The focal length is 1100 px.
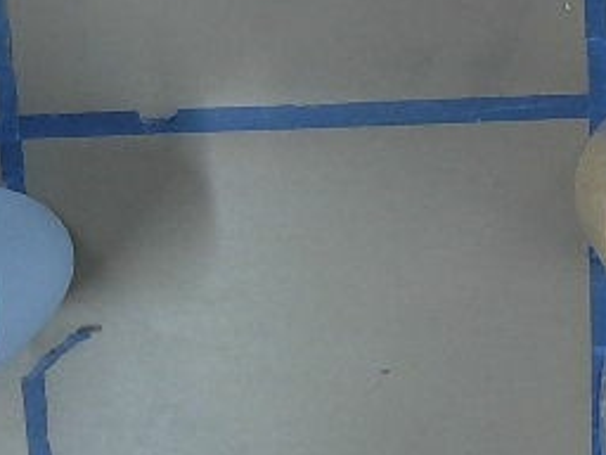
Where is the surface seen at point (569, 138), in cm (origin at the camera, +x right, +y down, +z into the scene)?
(10.9, -3.7, 44.4)

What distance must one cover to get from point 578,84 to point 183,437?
0.743 feet

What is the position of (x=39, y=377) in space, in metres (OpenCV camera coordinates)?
(-0.112, 0.065, 0.497)

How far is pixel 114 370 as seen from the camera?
0.491 metres

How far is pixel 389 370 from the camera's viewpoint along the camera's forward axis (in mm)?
470

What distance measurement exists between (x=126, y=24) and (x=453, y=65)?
0.134m

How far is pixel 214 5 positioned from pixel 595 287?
19.5 centimetres

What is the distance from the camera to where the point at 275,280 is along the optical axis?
47.3cm

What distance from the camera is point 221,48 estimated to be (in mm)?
464

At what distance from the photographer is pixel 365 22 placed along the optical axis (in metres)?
0.452

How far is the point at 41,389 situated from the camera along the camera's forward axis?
498mm

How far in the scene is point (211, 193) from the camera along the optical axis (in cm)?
47.3

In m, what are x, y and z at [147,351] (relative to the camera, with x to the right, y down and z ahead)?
(-0.065, 0.053, 0.487)

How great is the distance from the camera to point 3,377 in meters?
0.500

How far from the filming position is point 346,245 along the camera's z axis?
1.528ft

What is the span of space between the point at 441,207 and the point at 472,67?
2.31 inches

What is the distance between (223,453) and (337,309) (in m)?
0.082
